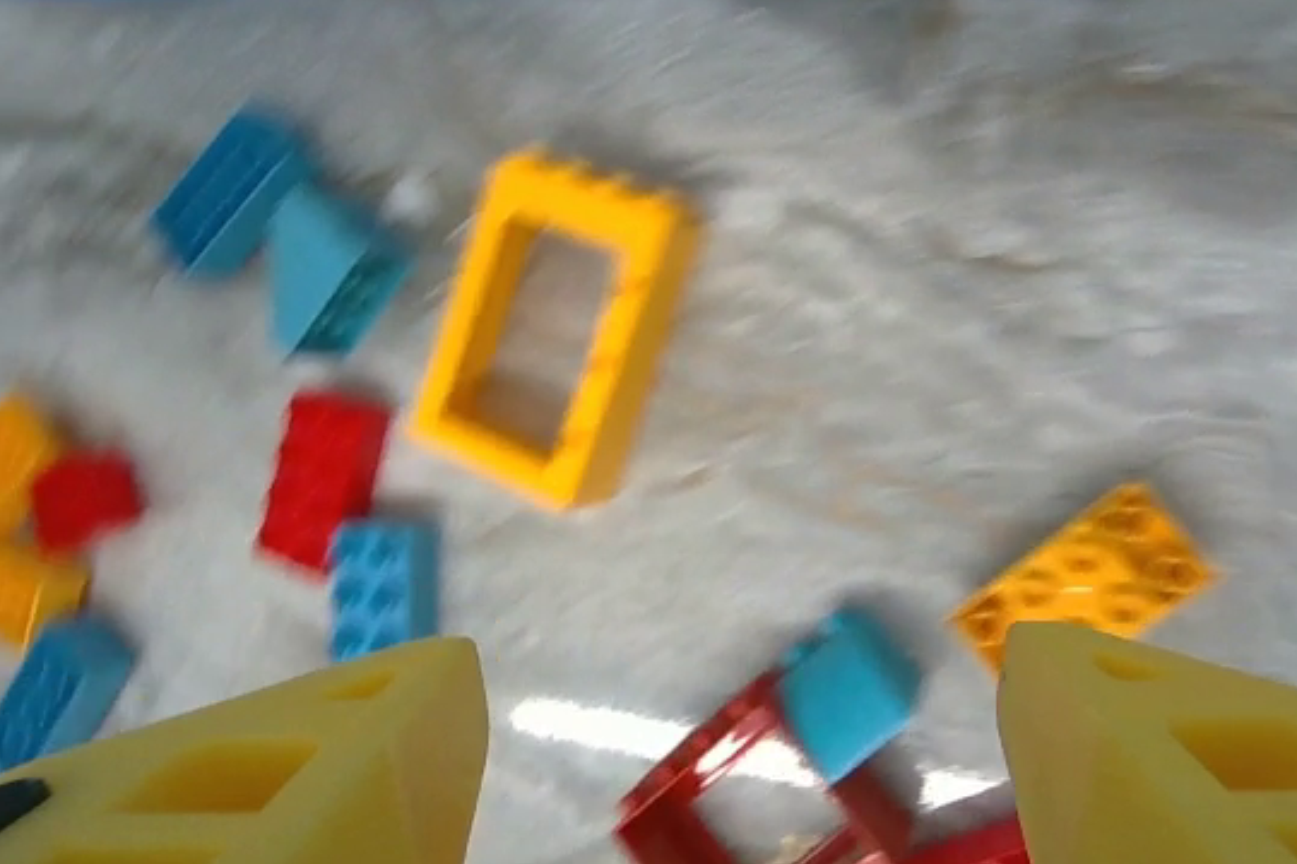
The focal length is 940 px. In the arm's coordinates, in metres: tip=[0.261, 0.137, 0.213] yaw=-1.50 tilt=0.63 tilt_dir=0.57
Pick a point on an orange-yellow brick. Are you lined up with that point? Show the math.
Orange-yellow brick: pixel (1120, 566)
Spot straight below the gripper: (959, 494)
Error right in the picture ≈ 0.043 m
Error up in the picture ≈ -0.017 m
Picture right, in the arm's axes = (cos(yaw), sin(yaw)) = (cos(-1.50), sin(-1.50)) = (0.071, -0.997)
Picture up, in the arm's axes = (-sin(yaw), cos(yaw)) = (0.997, 0.071)
Move = error right × picture right + error up × picture up = 0.043 × (0.071, -0.997) + (-0.017) × (0.997, 0.071) = (-0.014, -0.044) m
New position = tip + move = (0.261, 0.137) + (-0.014, -0.044) = (0.247, 0.093) m
Distance to move = √((-0.014)² + (-0.044)²) = 0.046 m
Lined up (within 0.02 m)? 0.046 ≥ 0.02, so no
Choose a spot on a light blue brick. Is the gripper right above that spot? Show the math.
Light blue brick: pixel (78, 665)
Spot straight below the gripper: (959, 494)
Error right in the picture ≈ -0.338 m
Error up in the picture ≈ -0.068 m
Picture right, in the arm's axes = (cos(yaw), sin(yaw)) = (cos(-1.50), sin(-1.50)) = (0.071, -0.997)
Picture up, in the arm's axes = (-sin(yaw), cos(yaw)) = (0.997, 0.071)
Move = error right × picture right + error up × picture up = -0.338 × (0.071, -0.997) + (-0.068) × (0.997, 0.071) = (-0.092, 0.332) m
New position = tip + move = (0.261, 0.137) + (-0.092, 0.332) = (0.169, 0.469) m
Distance to move = √((-0.092)² + 0.332²) = 0.345 m
Lined up (within 0.02 m)? 0.345 ≥ 0.02, so no
